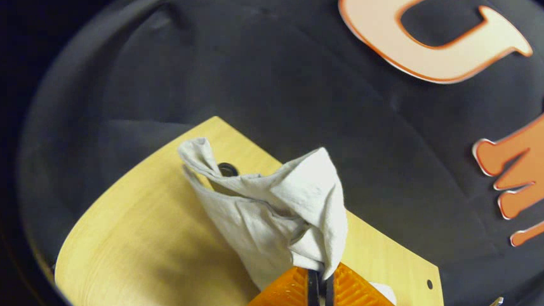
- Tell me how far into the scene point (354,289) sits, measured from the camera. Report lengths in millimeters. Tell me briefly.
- From the lens, point (354,289) is about 77 millimetres away.
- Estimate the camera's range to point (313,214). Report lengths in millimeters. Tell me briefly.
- Along the camera's viewing axis, point (313,214) is 100 millimetres out.
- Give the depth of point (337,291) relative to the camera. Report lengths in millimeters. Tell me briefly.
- The scene depth at point (337,291) is 79 millimetres.
